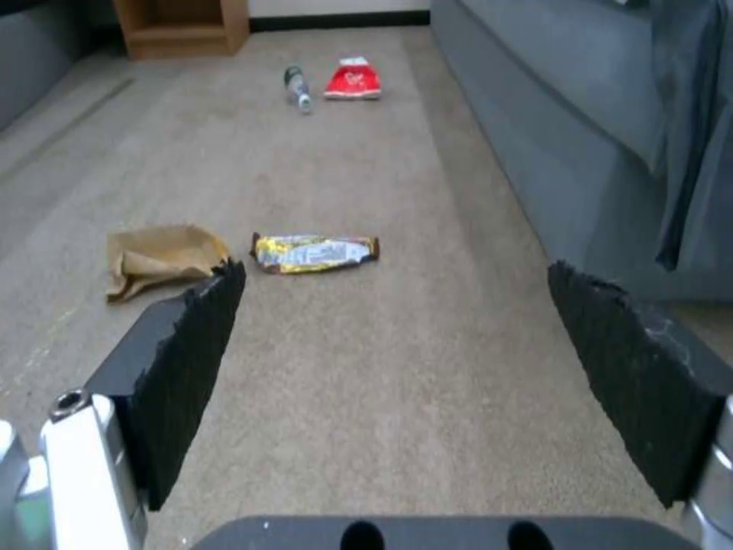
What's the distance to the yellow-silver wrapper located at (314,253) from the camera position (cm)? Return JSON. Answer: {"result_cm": 57.9}
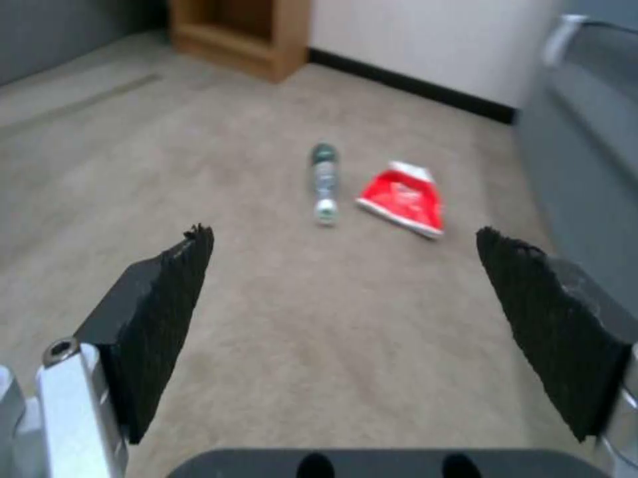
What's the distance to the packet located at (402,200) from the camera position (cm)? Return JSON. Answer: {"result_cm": 61.8}
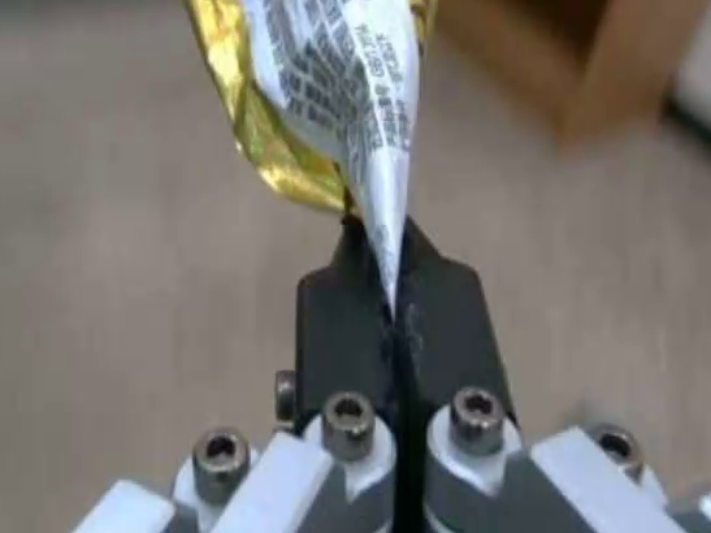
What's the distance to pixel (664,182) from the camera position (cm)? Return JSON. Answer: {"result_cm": 99.7}
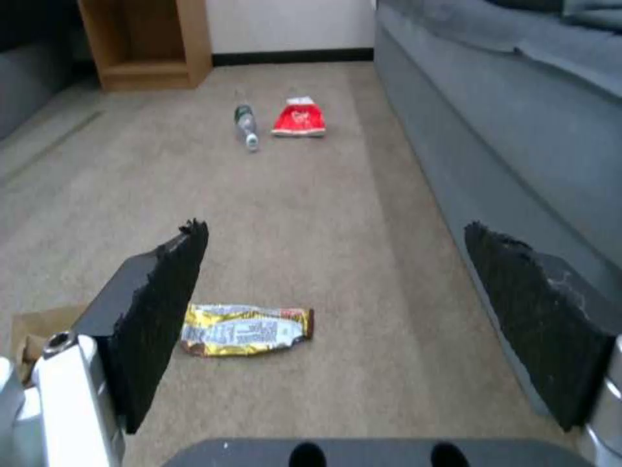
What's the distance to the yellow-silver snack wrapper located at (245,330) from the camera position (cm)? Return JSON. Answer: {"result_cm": 45.2}
